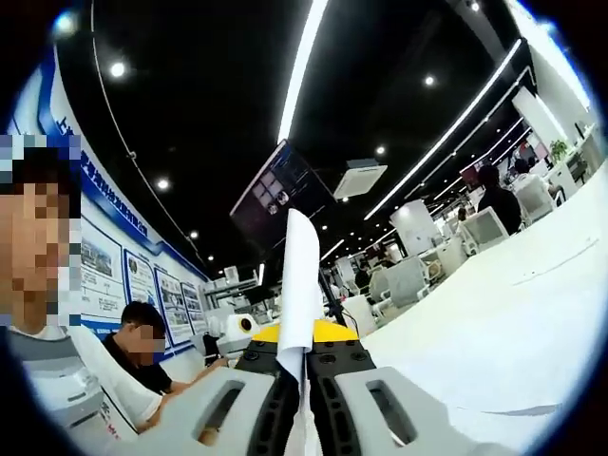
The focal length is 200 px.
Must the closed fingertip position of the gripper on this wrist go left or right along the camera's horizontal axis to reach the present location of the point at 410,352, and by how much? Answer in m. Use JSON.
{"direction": "right", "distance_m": 0.217}

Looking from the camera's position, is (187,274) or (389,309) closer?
(389,309)

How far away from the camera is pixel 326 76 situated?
5.956 feet

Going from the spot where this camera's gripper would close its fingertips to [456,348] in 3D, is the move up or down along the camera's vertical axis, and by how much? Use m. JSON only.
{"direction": "down", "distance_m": 0.158}

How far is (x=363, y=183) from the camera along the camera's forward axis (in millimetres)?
3598

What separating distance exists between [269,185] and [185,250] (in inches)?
156.17

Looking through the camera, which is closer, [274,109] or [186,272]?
[274,109]

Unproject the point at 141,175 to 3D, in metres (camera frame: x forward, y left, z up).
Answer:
(1.909, 2.155, 0.731)

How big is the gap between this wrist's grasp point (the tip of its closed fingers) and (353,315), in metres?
2.12

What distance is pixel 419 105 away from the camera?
99.69 inches

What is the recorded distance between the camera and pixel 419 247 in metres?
4.81

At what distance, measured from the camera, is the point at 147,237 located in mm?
2142

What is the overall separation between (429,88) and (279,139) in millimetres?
2714

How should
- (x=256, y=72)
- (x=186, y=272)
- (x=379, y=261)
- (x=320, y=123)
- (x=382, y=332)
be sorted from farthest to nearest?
(x=379, y=261)
(x=186, y=272)
(x=320, y=123)
(x=256, y=72)
(x=382, y=332)

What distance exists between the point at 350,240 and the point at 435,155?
3294 mm

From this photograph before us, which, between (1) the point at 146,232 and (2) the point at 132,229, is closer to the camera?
(2) the point at 132,229

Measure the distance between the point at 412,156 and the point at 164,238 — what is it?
5315 mm

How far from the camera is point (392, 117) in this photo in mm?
2693

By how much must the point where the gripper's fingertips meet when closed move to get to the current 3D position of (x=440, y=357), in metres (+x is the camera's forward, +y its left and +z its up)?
(0.114, -0.232, -0.173)

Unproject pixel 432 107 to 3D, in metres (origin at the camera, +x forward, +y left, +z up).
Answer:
(2.599, -2.361, 2.264)

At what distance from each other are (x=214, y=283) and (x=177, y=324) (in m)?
2.36

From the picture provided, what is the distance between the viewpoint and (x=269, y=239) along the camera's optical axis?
1051mm

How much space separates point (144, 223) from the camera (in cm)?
213.5

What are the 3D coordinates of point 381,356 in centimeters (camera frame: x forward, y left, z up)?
(38.3, -18.3, -30.1)

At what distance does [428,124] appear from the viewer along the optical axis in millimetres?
3013

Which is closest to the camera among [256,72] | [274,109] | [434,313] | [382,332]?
[434,313]

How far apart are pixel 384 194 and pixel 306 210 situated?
4.75 m
